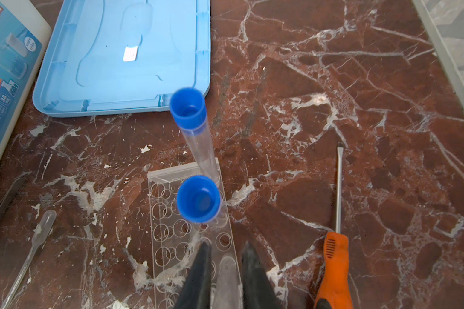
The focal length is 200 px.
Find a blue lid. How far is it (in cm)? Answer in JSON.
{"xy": [129, 48], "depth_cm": 31.3}
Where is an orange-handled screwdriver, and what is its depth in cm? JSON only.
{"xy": [334, 296], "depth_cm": 17.5}
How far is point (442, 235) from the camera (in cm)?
20.9
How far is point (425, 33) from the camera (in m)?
0.304
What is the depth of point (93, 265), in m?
0.215
